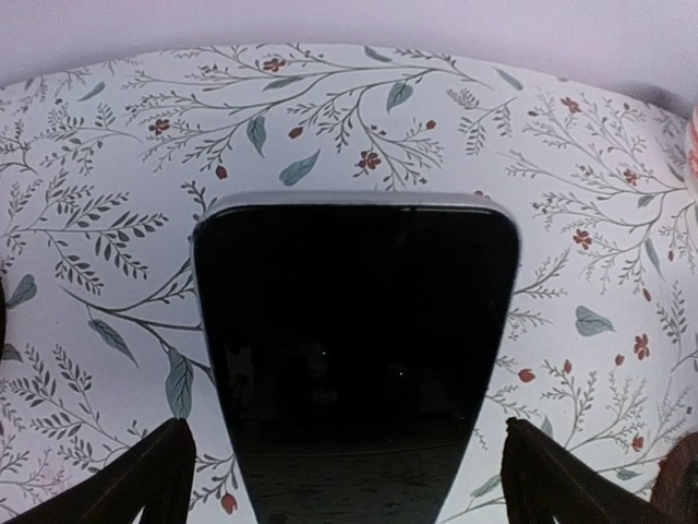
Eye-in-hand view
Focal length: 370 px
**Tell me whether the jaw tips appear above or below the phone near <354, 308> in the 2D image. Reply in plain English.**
The jaw tips appear below the phone near <354, 308> in the 2D image.

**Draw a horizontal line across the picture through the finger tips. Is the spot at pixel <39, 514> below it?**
Yes.

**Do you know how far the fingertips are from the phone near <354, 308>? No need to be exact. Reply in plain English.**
From the end effector fingertips to the phone near <354, 308> it is 4 centimeters.

